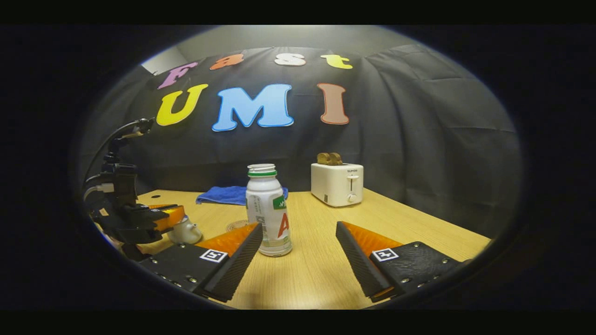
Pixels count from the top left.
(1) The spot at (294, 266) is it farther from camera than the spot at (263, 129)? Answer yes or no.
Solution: No
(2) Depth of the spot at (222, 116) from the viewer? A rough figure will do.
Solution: 59 centimetres
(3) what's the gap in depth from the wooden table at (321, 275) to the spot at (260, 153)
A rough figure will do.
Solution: 47 centimetres
